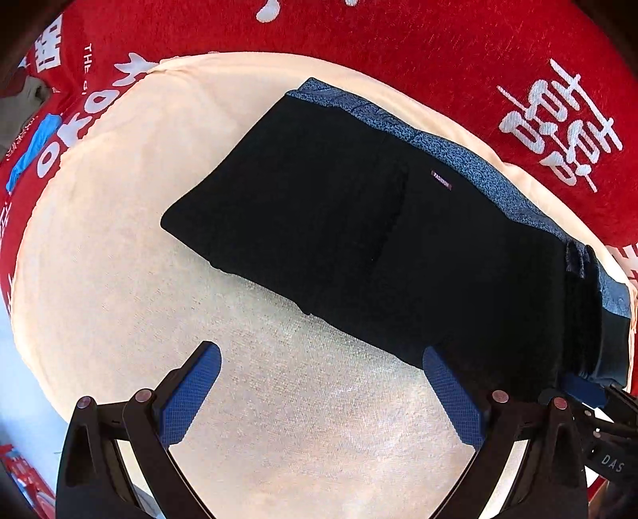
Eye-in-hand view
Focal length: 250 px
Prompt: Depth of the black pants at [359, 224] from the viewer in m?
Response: Approx. 0.15 metres

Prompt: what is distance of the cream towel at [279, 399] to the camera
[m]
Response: Approx. 0.13 metres

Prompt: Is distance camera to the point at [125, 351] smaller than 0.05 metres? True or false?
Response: False

